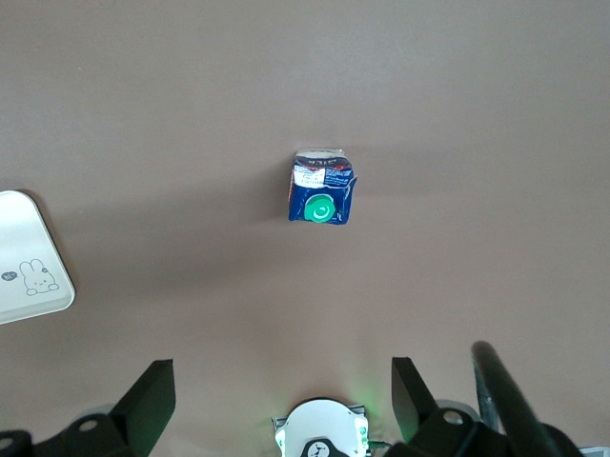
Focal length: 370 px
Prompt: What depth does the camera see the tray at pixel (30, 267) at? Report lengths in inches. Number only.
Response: 24.9

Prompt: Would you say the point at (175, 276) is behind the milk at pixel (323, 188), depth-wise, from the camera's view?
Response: yes

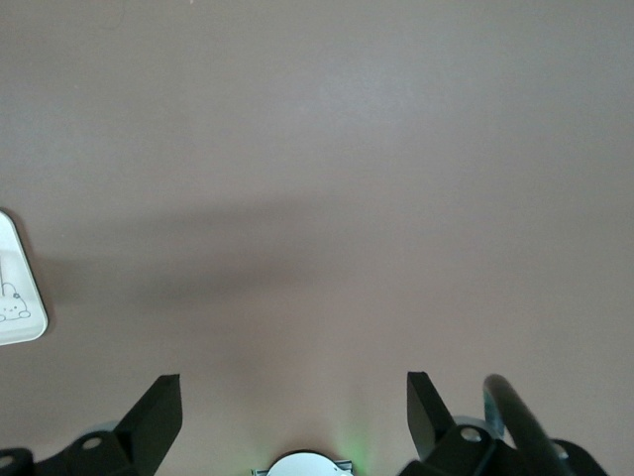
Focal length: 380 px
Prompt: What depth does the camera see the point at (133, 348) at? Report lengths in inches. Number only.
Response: 25.4

